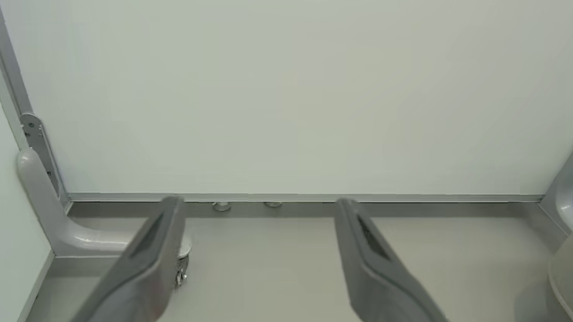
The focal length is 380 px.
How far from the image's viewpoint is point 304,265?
67.1 centimetres

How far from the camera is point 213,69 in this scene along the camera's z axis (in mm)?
550

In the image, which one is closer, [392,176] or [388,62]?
[388,62]

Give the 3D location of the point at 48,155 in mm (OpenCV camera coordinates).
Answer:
(-386, -11, 578)

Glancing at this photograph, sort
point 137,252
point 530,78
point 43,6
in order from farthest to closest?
point 530,78 → point 43,6 → point 137,252

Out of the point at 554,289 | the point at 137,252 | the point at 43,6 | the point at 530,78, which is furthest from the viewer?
the point at 530,78

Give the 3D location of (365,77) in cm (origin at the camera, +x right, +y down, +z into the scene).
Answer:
(12.0, -12.7, 59.5)

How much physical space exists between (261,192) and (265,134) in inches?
4.95

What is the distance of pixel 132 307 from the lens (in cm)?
6.8

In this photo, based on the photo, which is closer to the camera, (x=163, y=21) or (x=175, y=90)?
(x=163, y=21)

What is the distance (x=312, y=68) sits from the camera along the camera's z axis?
573mm

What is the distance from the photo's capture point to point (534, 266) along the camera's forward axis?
2.399 feet

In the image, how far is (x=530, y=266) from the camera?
730 millimetres

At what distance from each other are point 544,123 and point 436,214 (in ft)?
0.839

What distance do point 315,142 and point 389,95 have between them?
137 mm

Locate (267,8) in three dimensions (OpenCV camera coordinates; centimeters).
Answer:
(-2.6, -20.3, 51.5)

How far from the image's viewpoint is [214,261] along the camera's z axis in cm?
65.5

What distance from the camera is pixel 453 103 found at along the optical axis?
64.4 cm

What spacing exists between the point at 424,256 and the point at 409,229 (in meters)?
0.073

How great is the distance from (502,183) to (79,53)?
0.774m

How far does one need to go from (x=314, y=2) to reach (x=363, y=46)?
0.321ft

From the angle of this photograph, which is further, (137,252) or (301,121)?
(301,121)

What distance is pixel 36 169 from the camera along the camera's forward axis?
455 mm
